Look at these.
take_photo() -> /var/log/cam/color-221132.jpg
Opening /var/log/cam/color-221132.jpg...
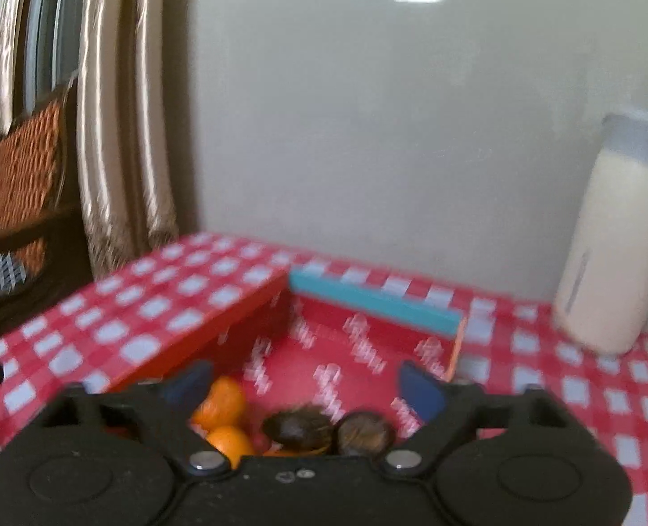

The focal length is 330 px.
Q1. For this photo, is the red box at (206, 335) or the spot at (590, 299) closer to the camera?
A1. The red box at (206, 335)

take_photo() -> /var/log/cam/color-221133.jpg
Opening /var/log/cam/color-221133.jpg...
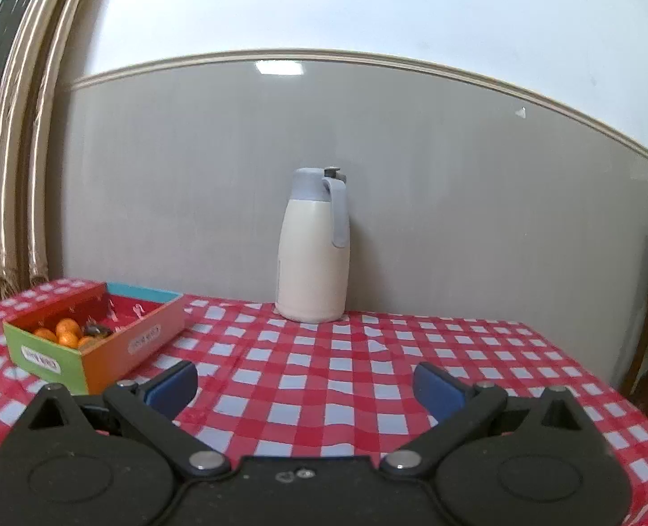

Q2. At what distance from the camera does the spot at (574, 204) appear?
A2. 656 millimetres

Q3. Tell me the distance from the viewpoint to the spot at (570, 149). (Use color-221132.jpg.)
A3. 332 millimetres

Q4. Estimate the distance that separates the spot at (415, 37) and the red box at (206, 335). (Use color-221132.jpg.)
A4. 444 millimetres

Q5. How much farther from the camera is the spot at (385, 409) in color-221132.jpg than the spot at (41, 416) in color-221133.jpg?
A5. 172 millimetres

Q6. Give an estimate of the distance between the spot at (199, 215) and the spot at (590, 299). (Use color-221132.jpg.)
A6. 668 millimetres

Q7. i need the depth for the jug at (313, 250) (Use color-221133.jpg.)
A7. 550 millimetres

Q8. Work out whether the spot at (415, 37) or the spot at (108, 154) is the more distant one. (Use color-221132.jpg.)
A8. The spot at (108, 154)

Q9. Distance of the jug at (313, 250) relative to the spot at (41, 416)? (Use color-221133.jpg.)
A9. 499 millimetres

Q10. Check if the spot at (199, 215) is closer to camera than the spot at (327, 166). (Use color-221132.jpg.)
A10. No

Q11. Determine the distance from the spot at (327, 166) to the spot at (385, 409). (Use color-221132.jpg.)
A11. 371 millimetres

